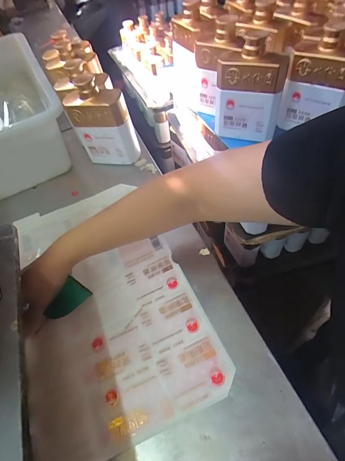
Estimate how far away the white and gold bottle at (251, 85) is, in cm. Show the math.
Endpoints: (257, 30), (239, 139)
Actual size: about 19.2 cm
Size in the image = sqrt((257 - 239)^2 + (139 - 30)^2) = 110 px
Focal length: about 280 px
Distance = focal length * actual size / size in the image = 280 * 19.2 / 110 = 48.9 cm
